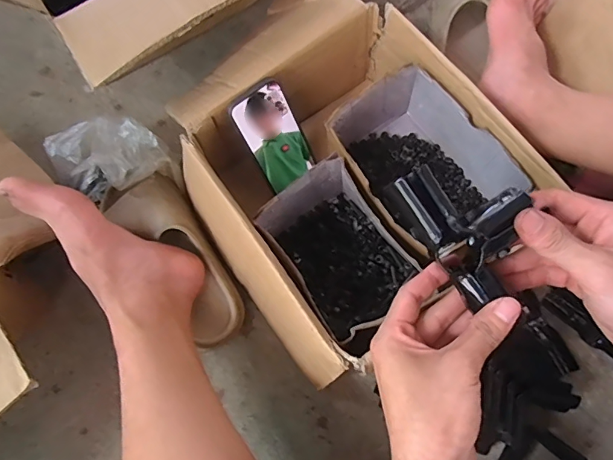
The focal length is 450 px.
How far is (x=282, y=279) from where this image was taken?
1.446 feet

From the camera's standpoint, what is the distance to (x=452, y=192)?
0.577 meters

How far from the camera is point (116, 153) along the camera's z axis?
1.786 ft

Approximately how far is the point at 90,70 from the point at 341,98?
32.9cm

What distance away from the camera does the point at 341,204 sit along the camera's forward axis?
587 millimetres

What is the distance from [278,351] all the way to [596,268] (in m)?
0.370

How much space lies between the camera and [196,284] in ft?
1.681

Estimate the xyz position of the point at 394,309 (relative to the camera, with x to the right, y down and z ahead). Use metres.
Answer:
(0.065, 0.059, 0.328)

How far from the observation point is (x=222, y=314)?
0.529 meters

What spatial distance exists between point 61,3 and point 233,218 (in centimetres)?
46.8

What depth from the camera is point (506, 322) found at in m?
0.294

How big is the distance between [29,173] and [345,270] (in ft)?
1.371

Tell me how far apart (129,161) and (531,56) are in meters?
0.491

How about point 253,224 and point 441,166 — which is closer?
point 253,224

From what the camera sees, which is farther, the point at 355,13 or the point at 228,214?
the point at 355,13

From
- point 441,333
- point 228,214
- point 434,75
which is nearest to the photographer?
point 441,333

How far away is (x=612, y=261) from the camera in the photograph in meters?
0.271

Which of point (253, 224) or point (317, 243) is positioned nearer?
point (253, 224)

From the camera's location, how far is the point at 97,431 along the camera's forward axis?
528 millimetres

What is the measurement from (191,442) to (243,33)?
22.35 inches

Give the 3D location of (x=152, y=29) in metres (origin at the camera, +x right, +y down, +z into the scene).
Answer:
(-0.174, -0.228, 0.507)

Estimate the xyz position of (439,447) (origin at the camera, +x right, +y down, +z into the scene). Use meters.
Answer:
(0.077, 0.126, 0.259)

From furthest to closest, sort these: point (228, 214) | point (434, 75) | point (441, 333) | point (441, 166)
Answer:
point (441, 166) → point (434, 75) → point (228, 214) → point (441, 333)
